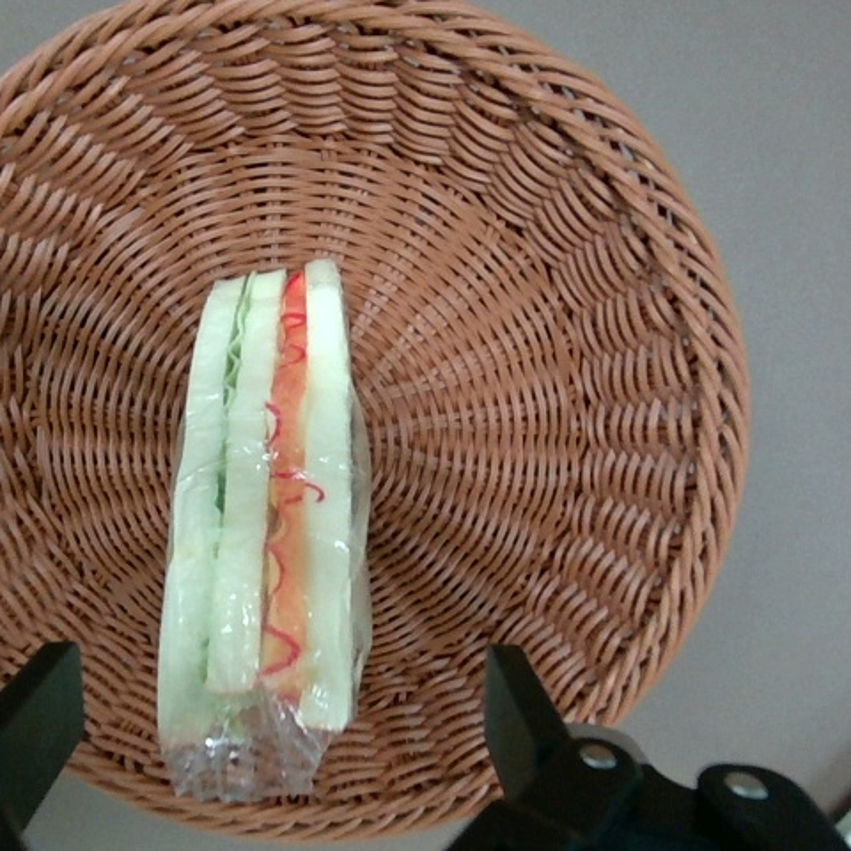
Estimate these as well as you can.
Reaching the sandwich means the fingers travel zero inches to the left, one inch up and one inch forward.
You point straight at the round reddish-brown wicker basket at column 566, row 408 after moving four inches to the right and two inches up.
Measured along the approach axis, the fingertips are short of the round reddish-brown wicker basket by four inches.
